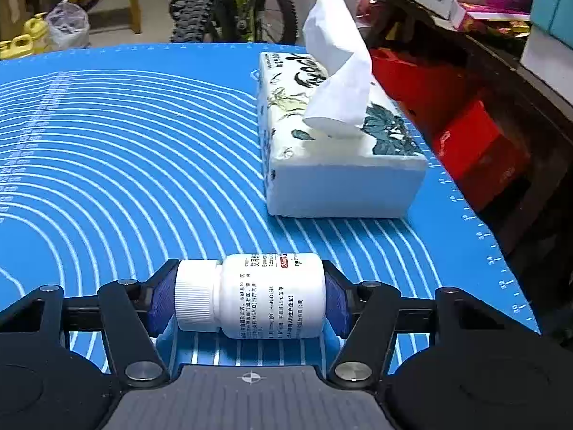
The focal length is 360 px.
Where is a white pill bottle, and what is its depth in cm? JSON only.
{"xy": [249, 295], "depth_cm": 11.8}
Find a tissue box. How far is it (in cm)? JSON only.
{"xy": [315, 175], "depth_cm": 18.6}
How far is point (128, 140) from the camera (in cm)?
25.6
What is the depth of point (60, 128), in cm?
26.3
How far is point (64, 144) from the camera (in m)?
0.25
